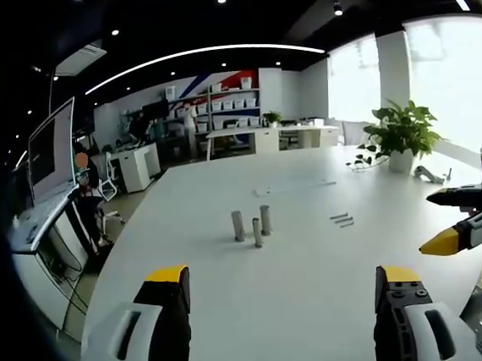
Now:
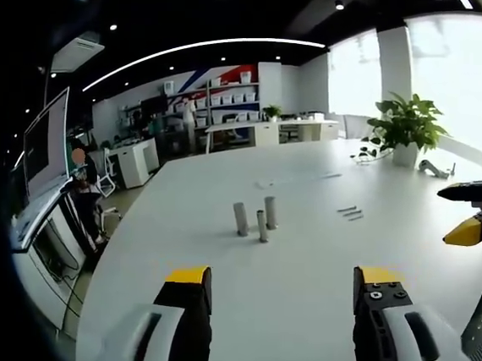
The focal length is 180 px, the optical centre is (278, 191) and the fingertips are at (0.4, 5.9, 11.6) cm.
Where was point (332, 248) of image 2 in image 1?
[324, 253]
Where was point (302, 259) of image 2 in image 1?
[294, 264]
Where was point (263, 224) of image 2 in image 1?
[258, 231]
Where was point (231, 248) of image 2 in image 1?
[228, 253]
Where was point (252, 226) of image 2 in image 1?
[248, 233]
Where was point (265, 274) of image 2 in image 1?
[259, 277]
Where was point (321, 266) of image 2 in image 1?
[313, 270]
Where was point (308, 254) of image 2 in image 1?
[300, 258]
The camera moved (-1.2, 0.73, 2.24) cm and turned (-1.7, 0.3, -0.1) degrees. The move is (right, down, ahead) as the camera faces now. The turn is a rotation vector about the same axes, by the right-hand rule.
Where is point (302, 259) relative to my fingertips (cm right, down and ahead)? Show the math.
Match in image 1: (294, 264)
Lens distortion: small
Corrected for the turn = (294, 264) rotated by (1.7, -0.3, 0.1) degrees = (293, 258)
Shift in x = 293 - 302 = -9 px, too small to triangulate
Estimated depth ≈ 27.6 cm
Right of the camera ≈ 4.0 cm
Down from the camera ≈ 11.2 cm
From the fingertips = (right, down, depth) - fingertips = (4.0, 11.2, 27.6) - (0.4, 5.9, 11.6) = (3.6, 5.3, 16.0) cm
Between the fingers? no
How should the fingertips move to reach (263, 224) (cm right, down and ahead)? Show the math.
Match in image 1: (258, 231)
Lens distortion: small
Corrected for the turn = (258, 231) rotated by (1.7, -0.3, 0.1) degrees = (257, 225)
Shift in x = 257 - 263 = -6 px, too small to triangulate
Estimated depth ≈ 31.0 cm
Right of the camera ≈ -2.6 cm
Down from the camera ≈ 5.9 cm
From the fingertips = (right, down, depth) - fingertips = (-2.6, 5.9, 31.0) - (0.4, 5.9, 11.6) = (-3.0, 0.0, 19.4) cm
Between the fingers? no
